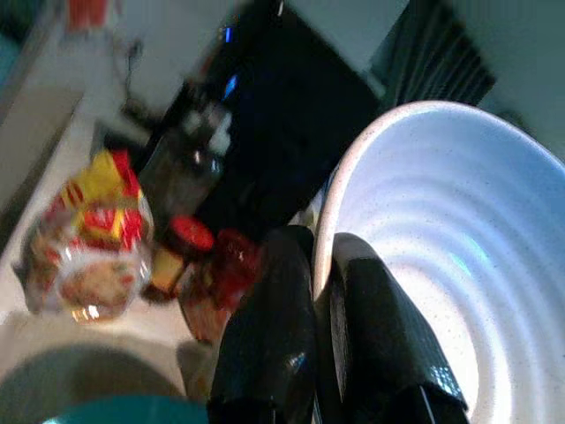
For this image, is the camera closer to the point at [411, 219] or not, when compared with the point at [227, 299]? (yes/no) -> yes
Which of the point at [334, 385] or the point at [485, 205] is the shorter distance from the camera? Tell me briefly. -> The point at [334, 385] is in front.
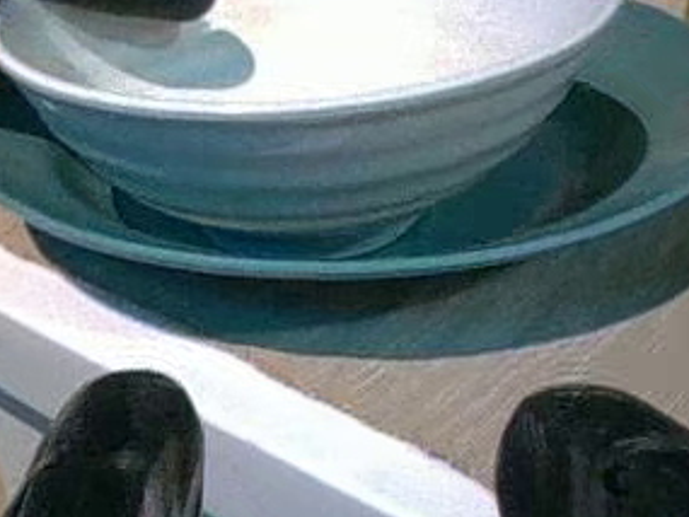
For this image, is the camera closer to the point at [617, 455] or not, when compared with the point at [325, 385]? (yes/no) -> yes
Which of the point at [44, 358] or the point at [296, 83] is the shorter distance from the camera? Tell me briefly. -> The point at [44, 358] is in front.
